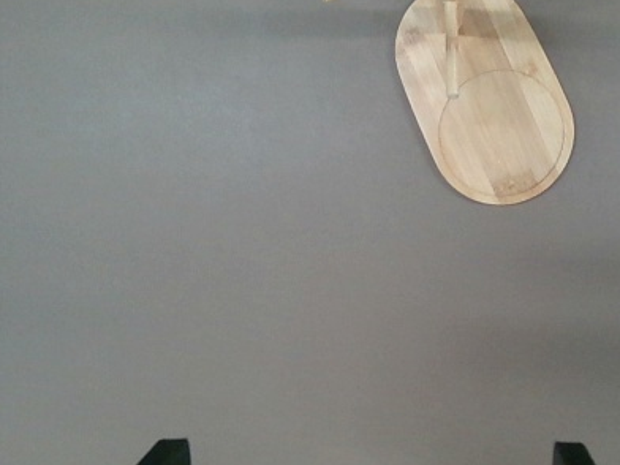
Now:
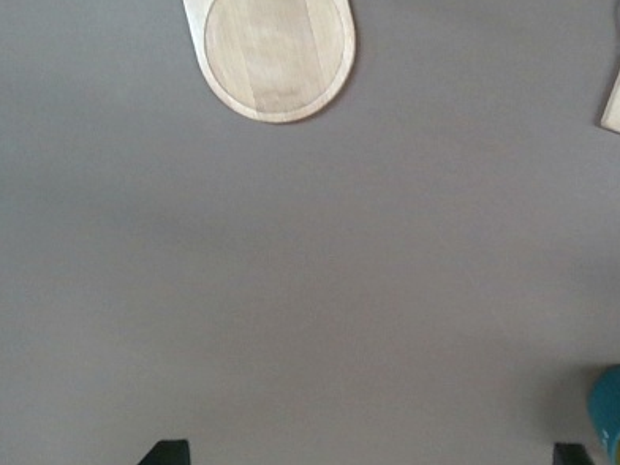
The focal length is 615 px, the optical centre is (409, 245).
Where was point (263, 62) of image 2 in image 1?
[495, 154]
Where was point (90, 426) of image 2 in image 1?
out of view
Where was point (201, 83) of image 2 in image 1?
[441, 183]
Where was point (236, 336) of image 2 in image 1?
[504, 401]
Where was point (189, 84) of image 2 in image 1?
[427, 187]
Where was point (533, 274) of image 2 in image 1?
out of view
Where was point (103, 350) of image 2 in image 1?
[382, 441]
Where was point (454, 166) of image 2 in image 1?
out of view
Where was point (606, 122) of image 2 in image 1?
out of view
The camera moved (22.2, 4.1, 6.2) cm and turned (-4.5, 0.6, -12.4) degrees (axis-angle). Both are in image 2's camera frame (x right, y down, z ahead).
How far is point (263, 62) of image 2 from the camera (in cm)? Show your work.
In image 1: (495, 154)
Lens distortion: small
With the camera's turn undone = (495, 154) rotated by (4.5, -0.6, 12.4) degrees = (513, 125)
Parallax in x = 513 − 263 = 250 px
Pixels from centre = 513 − 409 = 104 px
Depth = (focal length × move right − pixels from centre × move ahead) / parallax = (615 × 22.2 − 104 × 6.2) / 250 = (13653 − 644.8) / 250 = 13008.2 / 250 = 52.0 cm
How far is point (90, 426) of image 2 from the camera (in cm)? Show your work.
In image 1: out of view, so can't triangulate
Depth by eye ≈ 60.1 cm
